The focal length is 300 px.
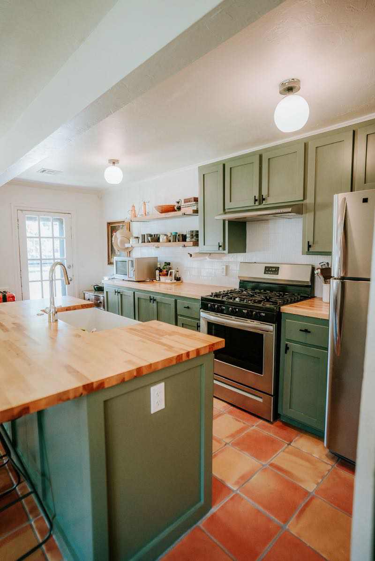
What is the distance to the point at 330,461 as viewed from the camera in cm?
208

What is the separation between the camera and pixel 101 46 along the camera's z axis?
58.8 inches

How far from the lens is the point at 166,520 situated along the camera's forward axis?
1.45 metres

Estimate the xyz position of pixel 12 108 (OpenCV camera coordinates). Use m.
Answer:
(-1.35, -1.33, 2.32)

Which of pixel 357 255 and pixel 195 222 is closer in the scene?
pixel 357 255

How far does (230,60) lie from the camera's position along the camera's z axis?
67.1 inches

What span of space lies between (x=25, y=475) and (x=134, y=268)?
2710 mm

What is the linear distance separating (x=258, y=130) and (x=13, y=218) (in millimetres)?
3837

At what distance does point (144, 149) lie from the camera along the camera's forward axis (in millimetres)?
3232

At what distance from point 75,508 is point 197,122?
8.82ft

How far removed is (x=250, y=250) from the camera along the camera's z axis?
339 cm

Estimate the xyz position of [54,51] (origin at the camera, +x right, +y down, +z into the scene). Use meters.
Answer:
(-0.74, -1.27, 1.67)

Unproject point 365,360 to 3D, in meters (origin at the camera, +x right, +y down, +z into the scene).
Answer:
(0.19, 0.09, 0.33)

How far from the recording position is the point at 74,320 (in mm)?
2543

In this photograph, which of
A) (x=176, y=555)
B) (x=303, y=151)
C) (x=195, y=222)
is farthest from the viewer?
(x=195, y=222)

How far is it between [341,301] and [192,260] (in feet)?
7.60

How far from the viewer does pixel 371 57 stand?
1676 mm

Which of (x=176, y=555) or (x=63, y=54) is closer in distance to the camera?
(x=176, y=555)

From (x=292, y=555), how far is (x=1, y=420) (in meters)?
1.49

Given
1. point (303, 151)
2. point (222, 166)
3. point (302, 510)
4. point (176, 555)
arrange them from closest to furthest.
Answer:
point (176, 555) → point (302, 510) → point (303, 151) → point (222, 166)

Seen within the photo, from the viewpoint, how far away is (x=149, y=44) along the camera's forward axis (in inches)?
48.3

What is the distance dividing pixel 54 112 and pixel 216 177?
5.74 feet

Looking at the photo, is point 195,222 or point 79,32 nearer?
point 79,32
